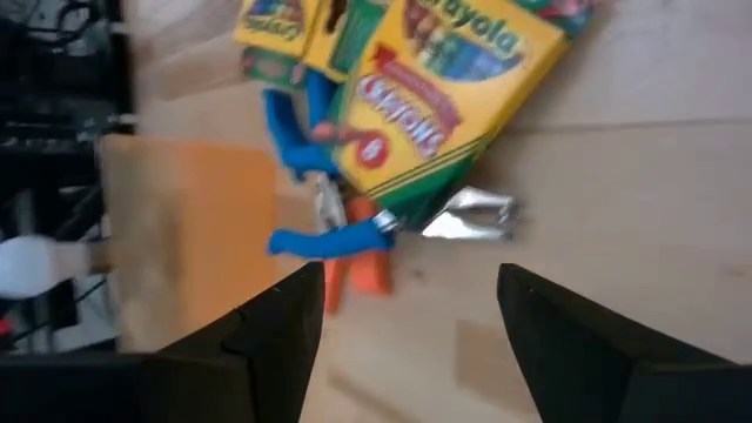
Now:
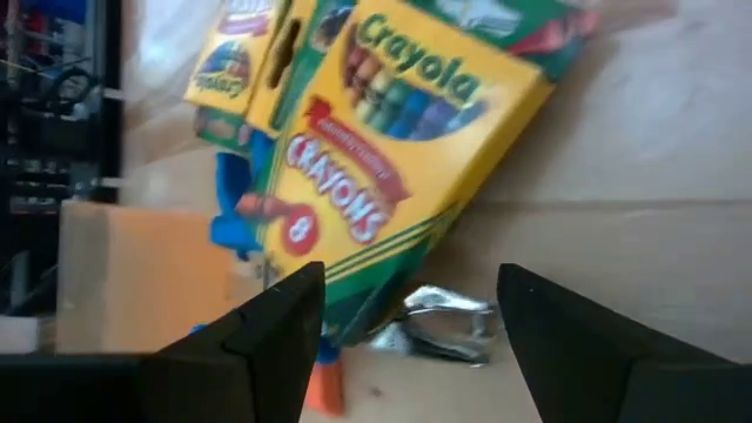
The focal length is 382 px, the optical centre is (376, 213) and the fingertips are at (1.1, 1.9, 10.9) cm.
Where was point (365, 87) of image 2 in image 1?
[425, 38]
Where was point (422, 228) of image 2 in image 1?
[470, 145]
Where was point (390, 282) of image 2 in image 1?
[444, 185]
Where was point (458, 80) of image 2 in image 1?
[503, 36]
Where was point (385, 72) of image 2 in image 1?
[443, 27]
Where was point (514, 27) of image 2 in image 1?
out of view
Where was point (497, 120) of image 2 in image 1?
[531, 67]
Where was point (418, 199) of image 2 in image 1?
[469, 124]
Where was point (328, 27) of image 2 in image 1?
out of view
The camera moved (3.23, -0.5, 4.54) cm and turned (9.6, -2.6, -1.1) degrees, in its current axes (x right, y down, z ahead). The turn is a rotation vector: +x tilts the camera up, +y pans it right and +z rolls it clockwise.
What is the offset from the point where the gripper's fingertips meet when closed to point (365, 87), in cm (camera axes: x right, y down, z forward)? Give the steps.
Same point in image 1: (425, 38)
Lens distortion: small
With the camera's turn undone = (425, 38) rotated by (-9.6, 2.6, 1.1) degrees = (442, 111)
Parallax in x = 442 − 365 = 77 px
Pixels from centre = 442 − 376 = 66 px
Depth = (focal length × move right − pixels from centre × move ahead) / parallax = (382 × 3.23 − 66 × 4.54) / 77 = (1233.86 − 299.64) / 77 = 934.22 / 77 = 12.1 cm
Right of the camera = (x − centre x) × depth / focal length = (365 − 376) × 12.1 / 382 = -0.3 cm
Down from the camera = (y − centre y) × depth / focal length = (87 − 213) × 12.1 / 382 = -4.0 cm
Offset = (right, down, depth) − fingertips = (-0.3, -4.0, 12.1) − (1.1, 1.9, 10.9) = (-1.4, -5.9, 1.2) cm
Between the fingers? no
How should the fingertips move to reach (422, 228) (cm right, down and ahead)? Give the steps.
Same point in image 1: (470, 145)
Lens distortion: small
With the camera's turn undone = (470, 145) rotated by (-9.6, 2.6, 1.1) degrees = (488, 211)
Parallax in x = 488 − 422 = 66 px
Pixels from centre = 488 − 376 = 112 px
Depth = (focal length × move right − pixels from centre × move ahead) / parallax = (382 × 3.23 − 112 × 4.54) / 66 = (1233.86 − 508.48) / 66 = 725.38 / 66 = 11.0 cm
Right of the camera = (x − centre x) × depth / focal length = (422 − 376) × 11.0 / 382 = 1.3 cm
Down from the camera = (y − centre y) × depth / focal length = (228 − 213) × 11.0 / 382 = 0.4 cm
Offset = (right, down, depth) − fingertips = (1.3, 0.4, 11.0) − (1.1, 1.9, 10.9) = (0.2, -1.5, 0.1) cm
Between the fingers? maybe
